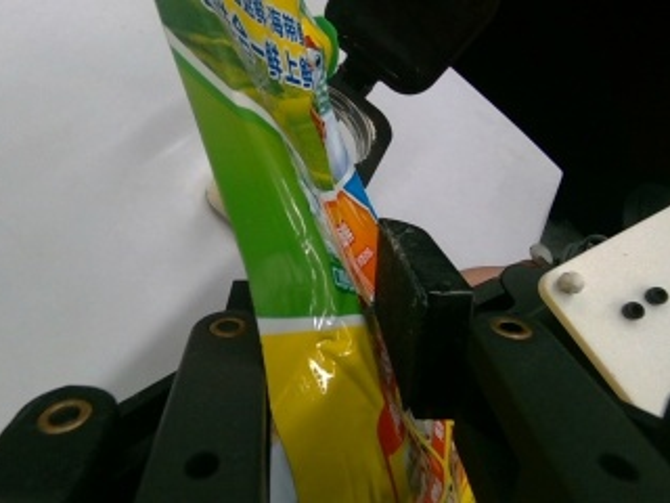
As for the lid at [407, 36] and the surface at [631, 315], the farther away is the lid at [407, 36].
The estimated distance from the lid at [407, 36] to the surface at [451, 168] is 7.3 inches.
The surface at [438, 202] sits 15.3 inches from the camera.
